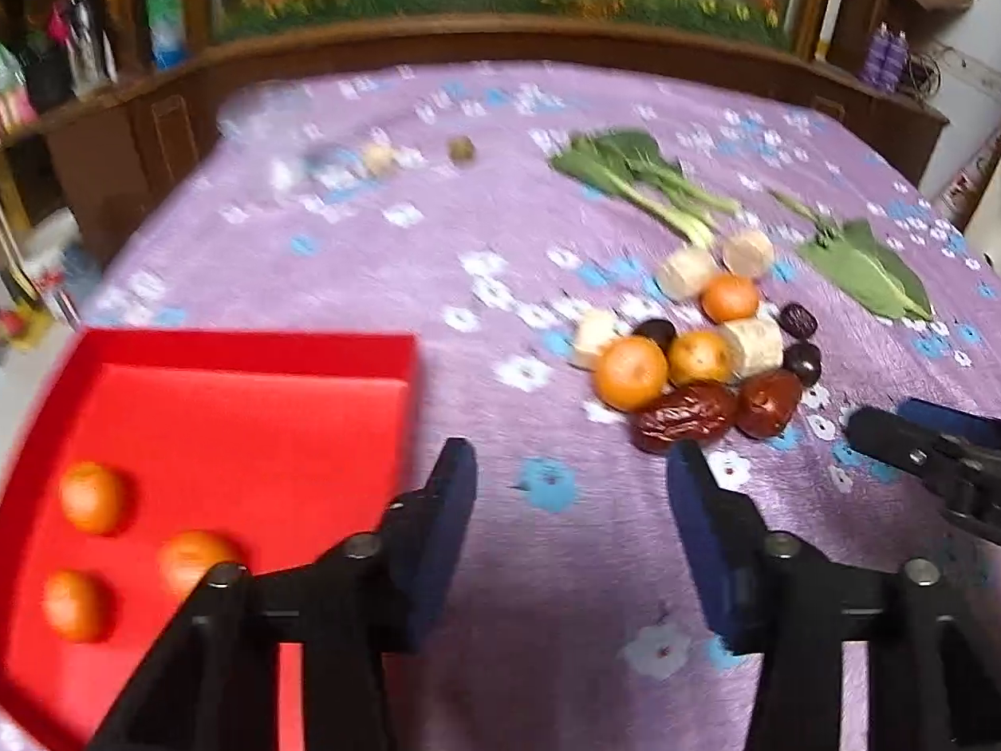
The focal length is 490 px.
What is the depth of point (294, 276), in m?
0.29
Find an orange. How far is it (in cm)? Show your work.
Location: (628, 376)
Edge pixels: (619, 408), (643, 336)
Apparent size = √((643 − 619)² + (408 − 336)²) = 76 px
True size ≈ 3.6 cm
Depth = focal length × true size ÷ apparent size = 490 × 3.6 ÷ 76 = 23.2 cm
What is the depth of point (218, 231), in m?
0.31
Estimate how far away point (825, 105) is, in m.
1.30
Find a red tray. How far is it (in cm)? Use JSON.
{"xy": [269, 440], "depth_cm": 19.9}
